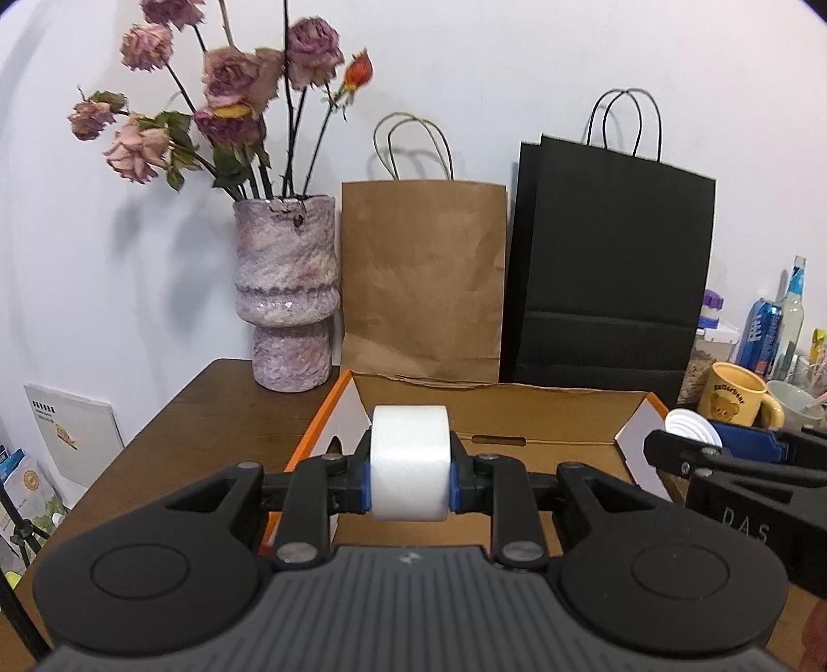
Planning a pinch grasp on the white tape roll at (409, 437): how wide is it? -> ~2.4 cm
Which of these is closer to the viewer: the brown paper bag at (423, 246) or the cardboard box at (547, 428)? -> the cardboard box
